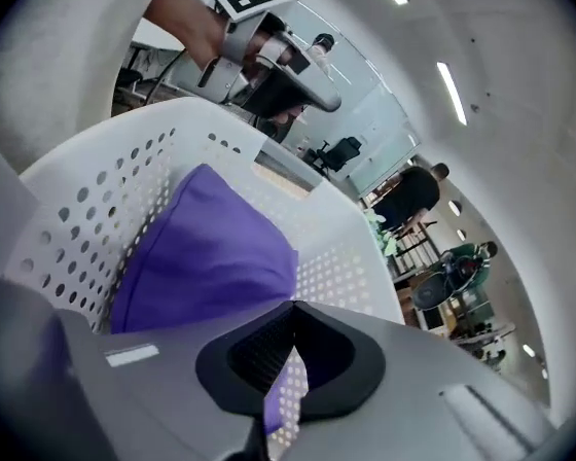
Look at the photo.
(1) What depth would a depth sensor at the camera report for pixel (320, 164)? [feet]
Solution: 10.4
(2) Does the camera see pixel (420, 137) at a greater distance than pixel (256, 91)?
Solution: Yes.
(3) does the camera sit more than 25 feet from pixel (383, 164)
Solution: No.
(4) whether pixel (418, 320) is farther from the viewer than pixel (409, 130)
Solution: No.
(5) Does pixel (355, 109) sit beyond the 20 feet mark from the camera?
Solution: No.
